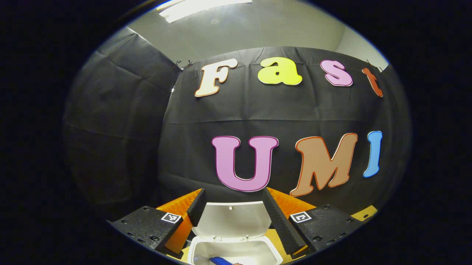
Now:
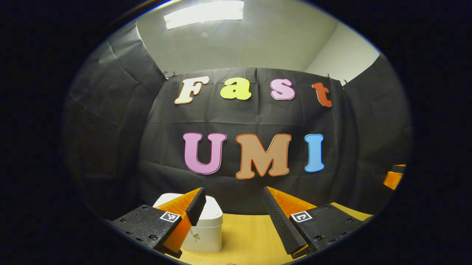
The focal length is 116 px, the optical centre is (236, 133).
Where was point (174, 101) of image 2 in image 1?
[195, 94]
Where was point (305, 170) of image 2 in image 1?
[362, 176]
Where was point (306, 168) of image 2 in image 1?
[364, 174]
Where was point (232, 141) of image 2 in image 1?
[285, 146]
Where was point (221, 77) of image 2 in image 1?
[254, 58]
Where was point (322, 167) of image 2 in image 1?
[377, 170]
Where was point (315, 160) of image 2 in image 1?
[374, 163]
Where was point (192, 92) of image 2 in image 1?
[217, 79]
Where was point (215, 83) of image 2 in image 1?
[248, 65]
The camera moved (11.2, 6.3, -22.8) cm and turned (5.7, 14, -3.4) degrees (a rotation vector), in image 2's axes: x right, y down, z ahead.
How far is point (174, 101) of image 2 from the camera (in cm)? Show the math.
Match in image 1: (195, 94)
Lens distortion: too large to triangulate
Depth by eye: about 83.1 cm
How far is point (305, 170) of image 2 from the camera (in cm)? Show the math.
Match in image 1: (362, 176)
Lens distortion: too large to triangulate
Depth by eye: about 59.1 cm
